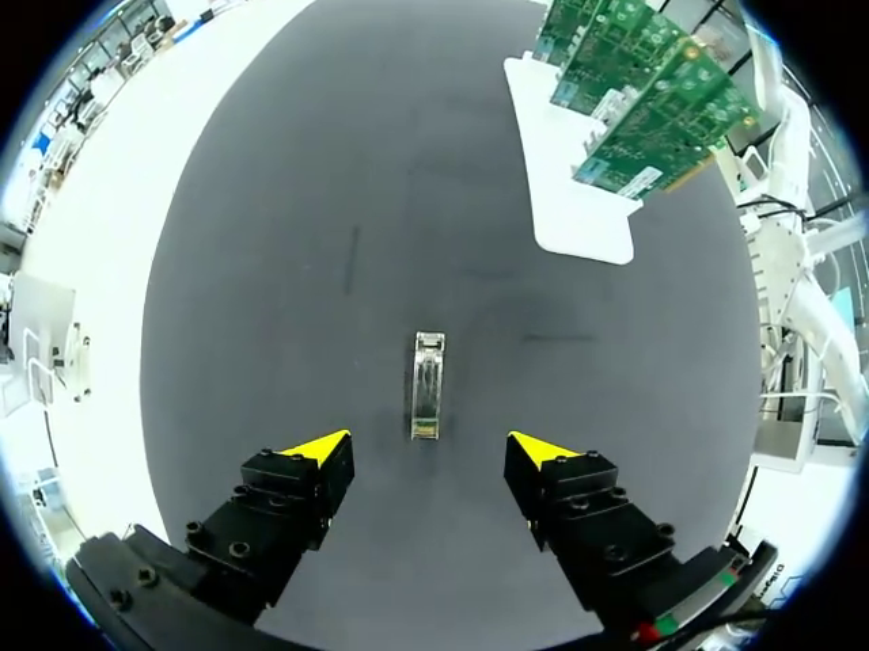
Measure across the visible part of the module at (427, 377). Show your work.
Real size ≈ 5.7 cm
Edge pixels: (423, 438), (430, 332)
Size in the image = √((430 - 423)² + (438 - 332)²) = 106 px
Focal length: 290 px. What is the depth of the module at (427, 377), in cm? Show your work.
Distance = focal length × real size / size in the image = 290 × 5.7 / 106 = 15.6 cm
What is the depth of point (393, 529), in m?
0.140
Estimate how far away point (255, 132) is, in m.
0.162
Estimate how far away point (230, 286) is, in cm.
14.8
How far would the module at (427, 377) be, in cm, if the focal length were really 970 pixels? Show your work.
Distance = focal length × real size / size in the image = 970 × 5.7 / 106 = 52.2 cm
